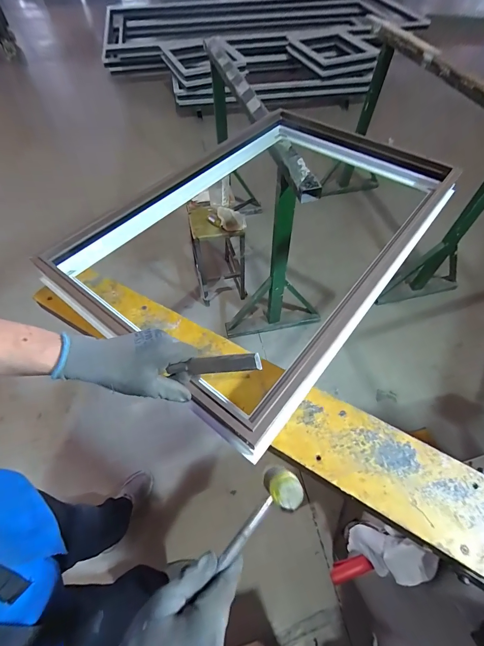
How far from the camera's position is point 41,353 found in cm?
35.6

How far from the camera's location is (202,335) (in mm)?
565

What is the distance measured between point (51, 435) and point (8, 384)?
0.298 meters

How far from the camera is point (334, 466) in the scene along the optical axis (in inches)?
17.22

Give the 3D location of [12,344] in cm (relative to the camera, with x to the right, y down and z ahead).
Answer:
(-25.9, 2.4, 35.3)

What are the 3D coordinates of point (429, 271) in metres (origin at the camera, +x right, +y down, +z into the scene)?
(0.989, -0.272, 1.648)

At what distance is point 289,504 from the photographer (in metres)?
0.330

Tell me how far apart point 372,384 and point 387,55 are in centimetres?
167.6

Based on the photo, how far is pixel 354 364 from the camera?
164.4 cm

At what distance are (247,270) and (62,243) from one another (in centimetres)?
155.1

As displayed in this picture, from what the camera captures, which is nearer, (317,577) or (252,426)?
(252,426)

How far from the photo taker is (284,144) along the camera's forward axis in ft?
3.040

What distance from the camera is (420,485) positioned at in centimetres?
42.5

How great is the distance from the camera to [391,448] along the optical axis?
45.1cm

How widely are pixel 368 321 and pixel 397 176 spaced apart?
99.8 centimetres

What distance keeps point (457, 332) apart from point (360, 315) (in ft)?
4.397

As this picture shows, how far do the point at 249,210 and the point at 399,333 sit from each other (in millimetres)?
1227

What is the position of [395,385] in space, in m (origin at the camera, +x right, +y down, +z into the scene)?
(0.750, 0.305, 1.528)

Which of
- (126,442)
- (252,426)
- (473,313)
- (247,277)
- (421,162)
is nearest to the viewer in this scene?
(252,426)

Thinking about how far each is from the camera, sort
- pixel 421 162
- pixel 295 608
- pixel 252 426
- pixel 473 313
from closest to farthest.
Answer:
pixel 252 426 < pixel 421 162 < pixel 295 608 < pixel 473 313

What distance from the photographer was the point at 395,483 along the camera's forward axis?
42.7 cm

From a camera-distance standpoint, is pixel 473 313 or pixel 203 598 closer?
pixel 203 598

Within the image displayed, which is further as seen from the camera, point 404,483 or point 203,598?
point 404,483
